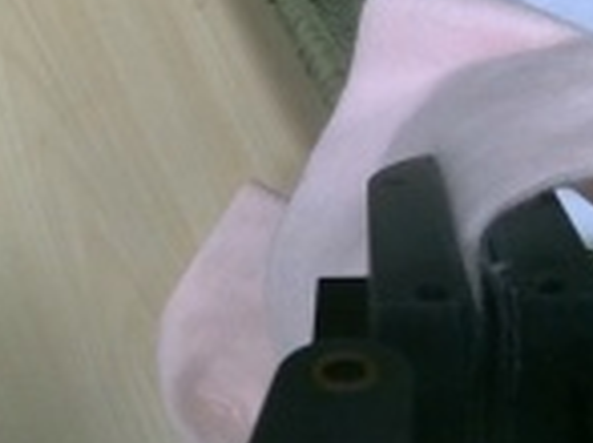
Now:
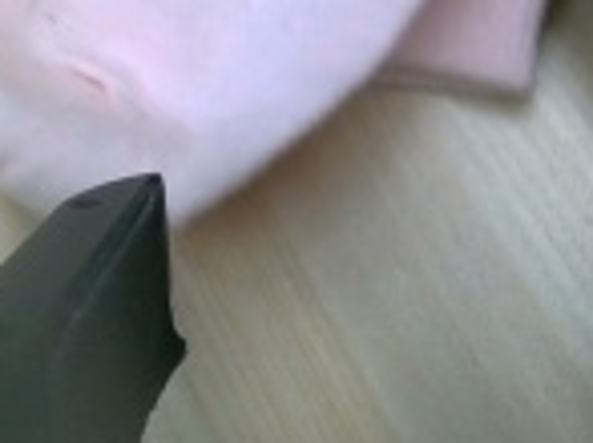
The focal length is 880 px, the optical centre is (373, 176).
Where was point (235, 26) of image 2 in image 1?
hidden
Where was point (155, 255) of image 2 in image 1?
on the gripper
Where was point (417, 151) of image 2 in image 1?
hidden
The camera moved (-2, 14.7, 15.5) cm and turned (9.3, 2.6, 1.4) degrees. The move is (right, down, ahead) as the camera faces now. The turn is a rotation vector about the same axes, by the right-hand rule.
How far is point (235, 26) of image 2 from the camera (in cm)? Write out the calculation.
Same point in image 1: hidden, so can't triangulate
Depth ≈ 13.2 cm
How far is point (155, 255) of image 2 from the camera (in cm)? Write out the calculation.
Same point in image 1: it moves with the camera, so can't triangulate
Depth ≈ 9.0 cm
